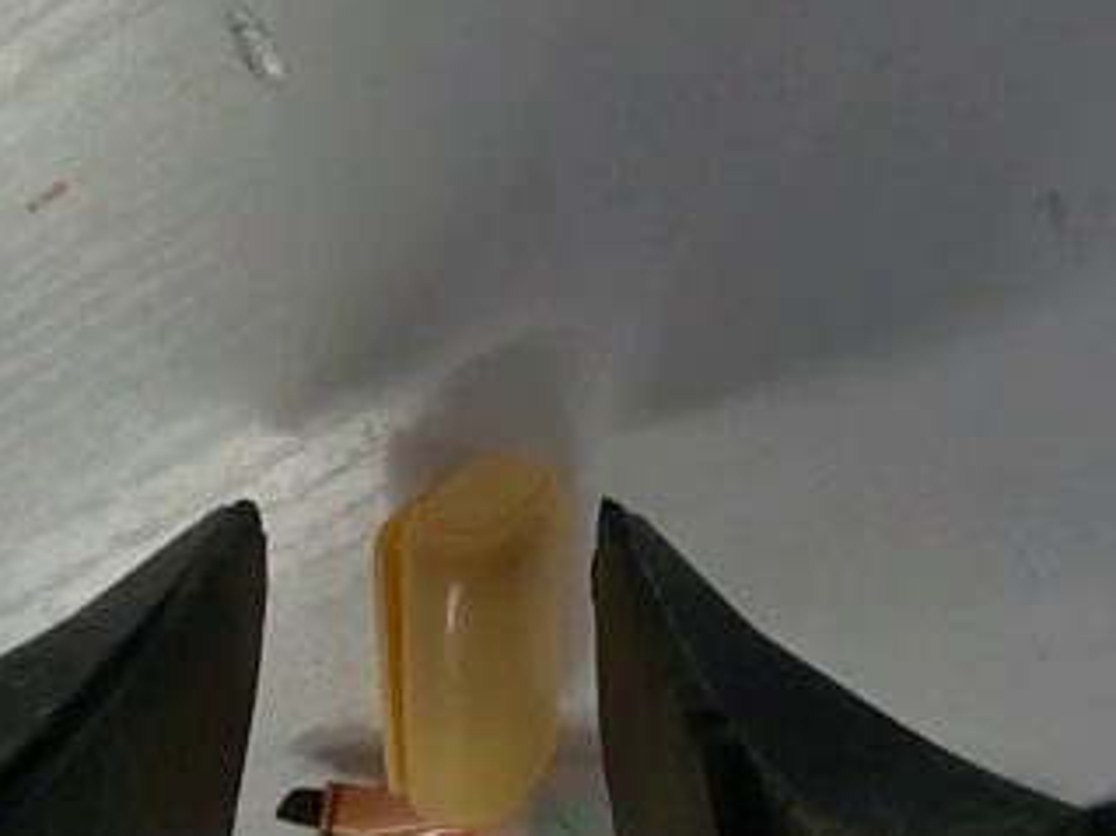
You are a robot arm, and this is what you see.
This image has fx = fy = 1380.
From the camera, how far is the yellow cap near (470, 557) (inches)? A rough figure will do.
6 inches
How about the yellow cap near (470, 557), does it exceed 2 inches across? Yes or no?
no
